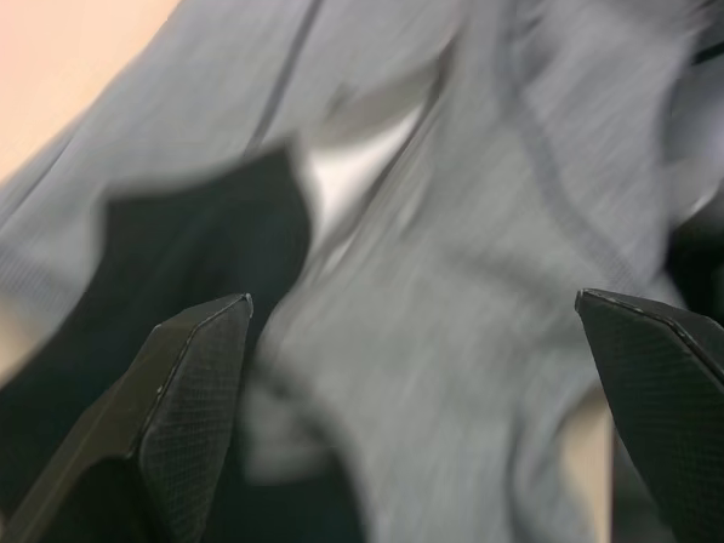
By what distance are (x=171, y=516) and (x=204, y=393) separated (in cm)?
1.8

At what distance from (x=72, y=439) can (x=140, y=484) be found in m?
0.012

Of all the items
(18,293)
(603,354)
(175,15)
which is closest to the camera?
(603,354)

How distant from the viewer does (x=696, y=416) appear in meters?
0.067

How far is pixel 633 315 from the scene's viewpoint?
0.083 meters

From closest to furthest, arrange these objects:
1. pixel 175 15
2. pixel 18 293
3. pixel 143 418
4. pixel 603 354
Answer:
pixel 143 418, pixel 603 354, pixel 18 293, pixel 175 15

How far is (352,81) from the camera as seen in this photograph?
246 millimetres

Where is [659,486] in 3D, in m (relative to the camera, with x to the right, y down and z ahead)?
(0.048, 0.035, 0.076)

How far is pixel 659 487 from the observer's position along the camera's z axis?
0.250 feet

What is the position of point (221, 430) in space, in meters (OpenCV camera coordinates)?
(-0.024, 0.027, 0.082)

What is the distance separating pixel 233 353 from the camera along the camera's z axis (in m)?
0.090

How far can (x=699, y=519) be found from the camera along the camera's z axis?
0.067 m

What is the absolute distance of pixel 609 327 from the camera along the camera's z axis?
91 millimetres

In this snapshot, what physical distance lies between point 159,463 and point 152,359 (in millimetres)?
16

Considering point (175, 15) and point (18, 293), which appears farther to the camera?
point (175, 15)

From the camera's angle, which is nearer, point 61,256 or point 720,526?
point 720,526

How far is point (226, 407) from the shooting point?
0.085 meters

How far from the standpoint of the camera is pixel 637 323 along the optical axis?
0.081 m

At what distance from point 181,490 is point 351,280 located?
139 millimetres

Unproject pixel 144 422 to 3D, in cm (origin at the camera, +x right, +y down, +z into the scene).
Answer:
(-2.7, 1.9, 5.9)

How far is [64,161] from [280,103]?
10.5 cm

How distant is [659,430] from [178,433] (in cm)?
7.4

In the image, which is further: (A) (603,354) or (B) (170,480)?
(A) (603,354)
